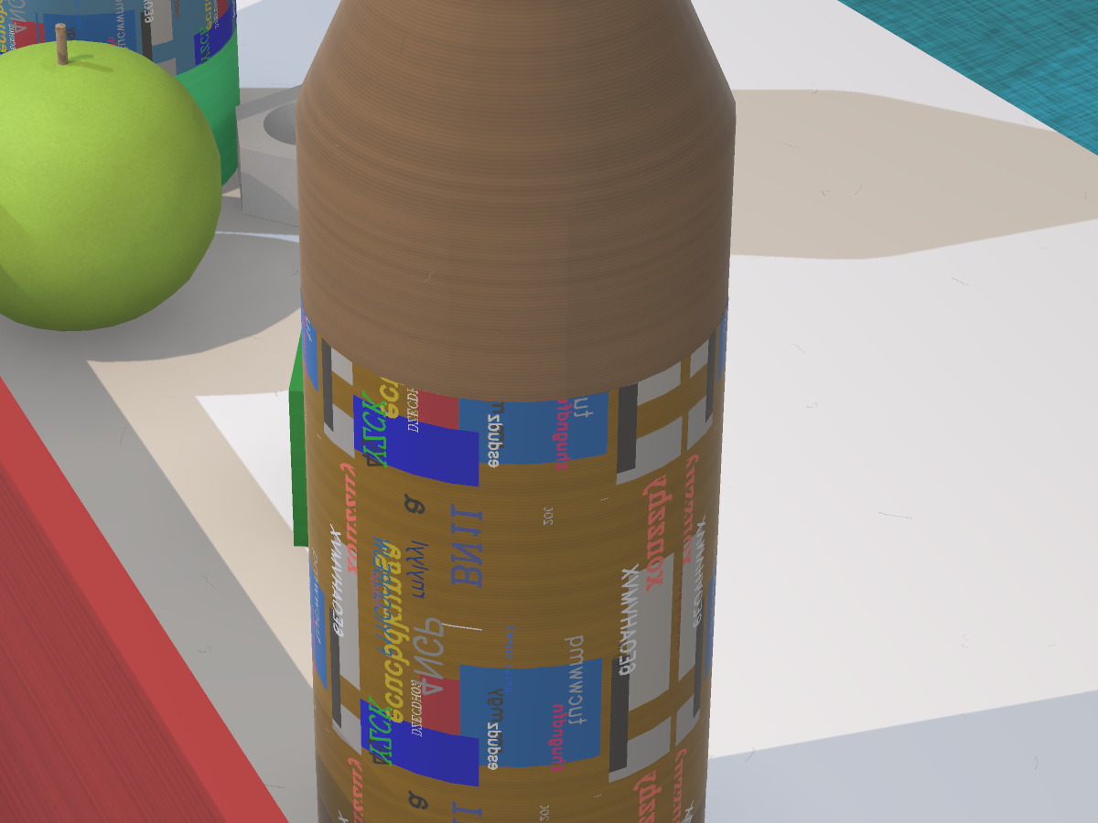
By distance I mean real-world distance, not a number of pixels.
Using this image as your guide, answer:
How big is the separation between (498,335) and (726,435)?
0.273m

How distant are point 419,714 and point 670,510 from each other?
0.197ft

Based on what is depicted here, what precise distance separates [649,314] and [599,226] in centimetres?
2.3

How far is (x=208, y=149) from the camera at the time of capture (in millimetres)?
889

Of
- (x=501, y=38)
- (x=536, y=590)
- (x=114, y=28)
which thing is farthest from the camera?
(x=114, y=28)

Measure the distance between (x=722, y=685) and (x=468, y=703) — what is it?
152 mm

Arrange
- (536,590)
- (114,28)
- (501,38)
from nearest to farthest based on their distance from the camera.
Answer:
(501,38) → (536,590) → (114,28)

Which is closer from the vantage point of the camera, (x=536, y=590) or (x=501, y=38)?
(x=501, y=38)

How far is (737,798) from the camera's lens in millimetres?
758

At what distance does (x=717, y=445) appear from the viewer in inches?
25.57

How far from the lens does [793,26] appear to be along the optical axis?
104.9cm

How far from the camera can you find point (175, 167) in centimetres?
87.5

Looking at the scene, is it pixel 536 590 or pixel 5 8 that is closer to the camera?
pixel 536 590

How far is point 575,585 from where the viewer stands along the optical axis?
63.4 cm

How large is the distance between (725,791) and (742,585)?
73 mm

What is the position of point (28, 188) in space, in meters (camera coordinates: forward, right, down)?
(0.863, -0.124, -0.053)

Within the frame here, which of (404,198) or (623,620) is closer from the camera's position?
(404,198)

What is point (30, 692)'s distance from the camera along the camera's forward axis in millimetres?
669

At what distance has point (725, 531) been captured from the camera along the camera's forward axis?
0.838 meters

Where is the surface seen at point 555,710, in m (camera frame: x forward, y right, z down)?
(0.648, 0.001, 0.054)

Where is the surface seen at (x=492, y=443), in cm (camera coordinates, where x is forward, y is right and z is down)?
(61.5, -1.0, 0.5)

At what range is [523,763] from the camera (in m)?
0.654

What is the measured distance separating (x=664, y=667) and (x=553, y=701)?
2.3 cm
